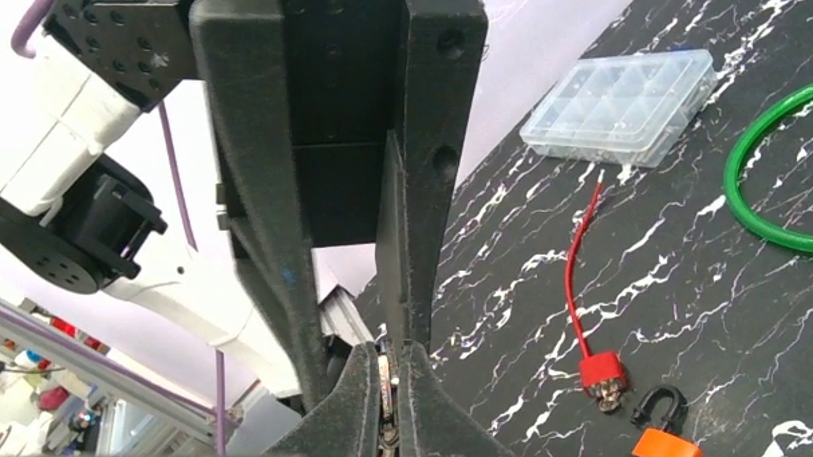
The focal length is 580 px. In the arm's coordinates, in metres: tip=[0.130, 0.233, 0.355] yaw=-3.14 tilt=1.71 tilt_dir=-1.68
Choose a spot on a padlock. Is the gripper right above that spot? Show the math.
Padlock: at (663, 449)
Going straight down, the gripper lands: below the image
Offset right in the image ≈ -0.005 m
Offset up in the image ≈ 0.138 m
Image right, in the arm's axes = (cos(yaw), sin(yaw)) = (cos(-3.14), sin(-3.14)) = (-1.000, -0.002)
Image up, in the arm's axes = (-sin(yaw), cos(yaw)) = (0.002, -1.000)
Move = offset right * image right + offset up * image up = -0.005 * (-1.000, -0.002) + 0.138 * (0.002, -1.000) = (0.005, -0.138) m
New position = tip + move = (0.130, 0.233) + (0.005, -0.138) = (0.135, 0.095) m
Length of the move = sqrt(0.005^2 + (-0.138)^2) = 0.138 m
Lined up (within 0.02 m)? 0.138 >= 0.02, so no
